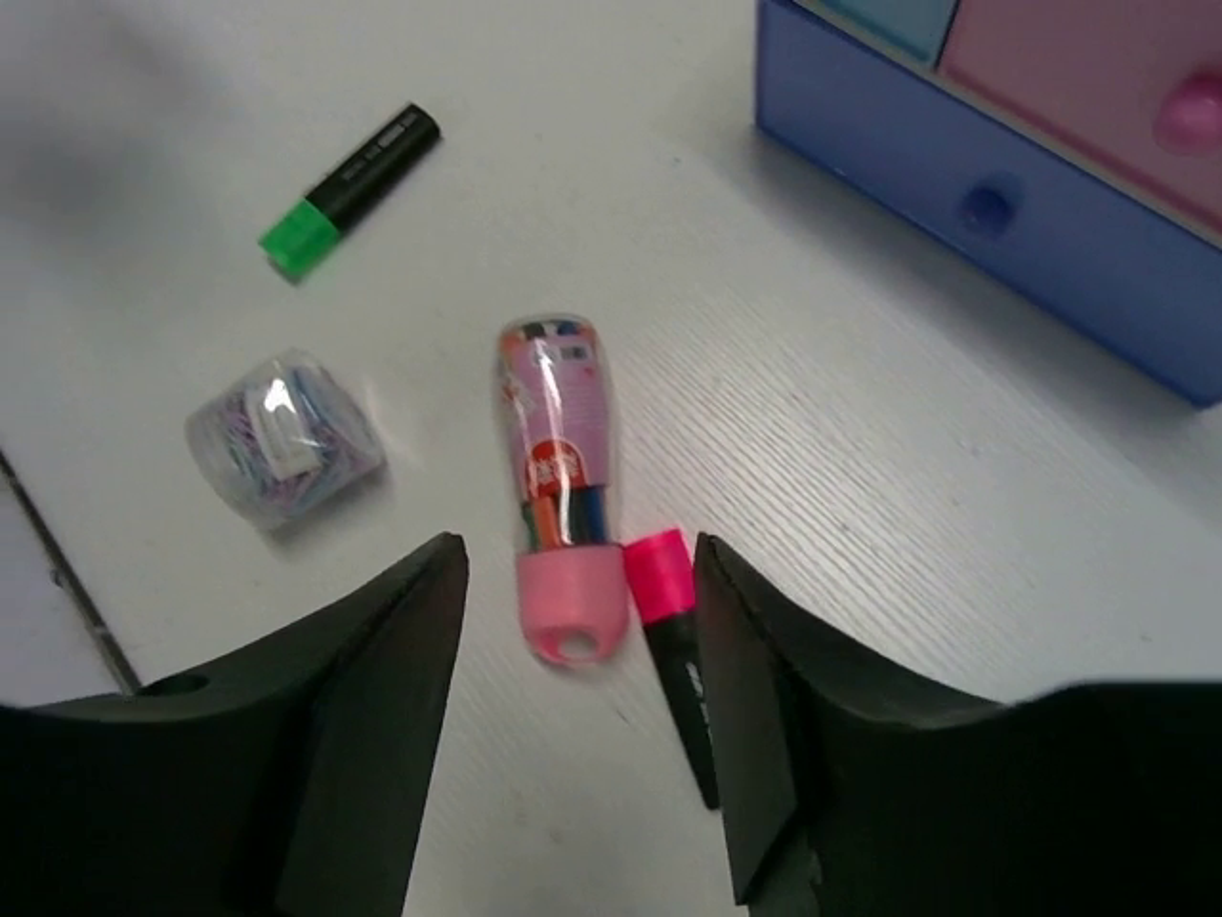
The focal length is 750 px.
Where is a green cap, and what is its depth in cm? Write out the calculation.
Pixel: (302, 237)
Edge pixels: (274, 265), (323, 216)
Size in pixels = sqrt((323 - 274)^2 + (265 - 216)^2) = 69 px
Actual size: about 3.3 cm
Distance = focal length * actual size / size in pixels = 750 * 3.3 / 69 = 35.9 cm
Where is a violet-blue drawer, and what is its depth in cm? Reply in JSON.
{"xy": [1131, 277], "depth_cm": 26.4}
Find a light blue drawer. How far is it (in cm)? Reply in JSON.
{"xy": [913, 27], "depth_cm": 24.4}
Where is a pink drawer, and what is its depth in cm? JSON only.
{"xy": [1117, 77], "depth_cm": 21.5}
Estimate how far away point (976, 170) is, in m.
0.277
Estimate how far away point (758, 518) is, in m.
0.309
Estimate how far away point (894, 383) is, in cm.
31.4
